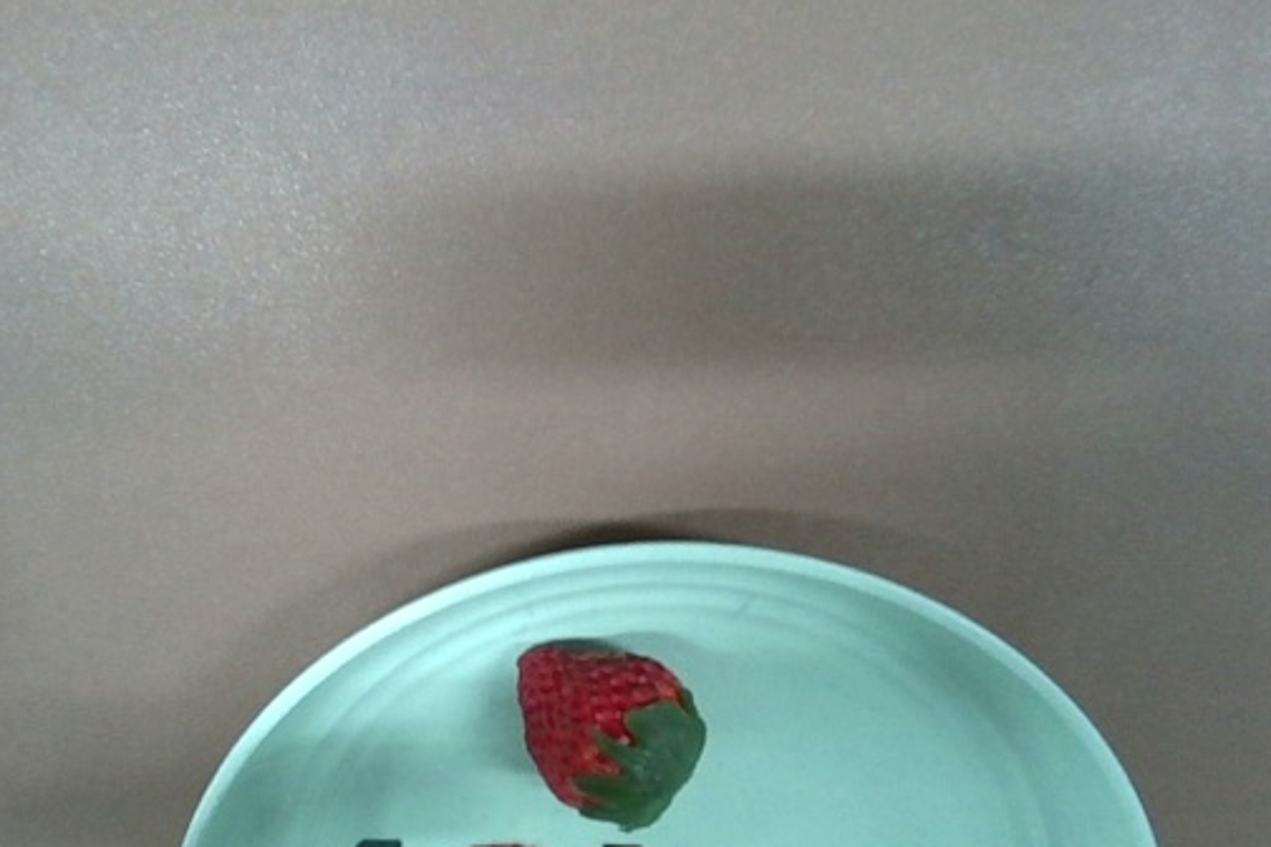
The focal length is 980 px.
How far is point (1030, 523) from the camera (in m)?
0.189
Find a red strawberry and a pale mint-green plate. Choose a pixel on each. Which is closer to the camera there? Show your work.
Red strawberry: pixel (611, 719), depth ≈ 16.8 cm
Pale mint-green plate: pixel (901, 818), depth ≈ 20.5 cm
Compare the depths: 16.8 < 20.5
Closer: red strawberry
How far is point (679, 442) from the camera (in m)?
0.185
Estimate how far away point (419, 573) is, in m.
0.194
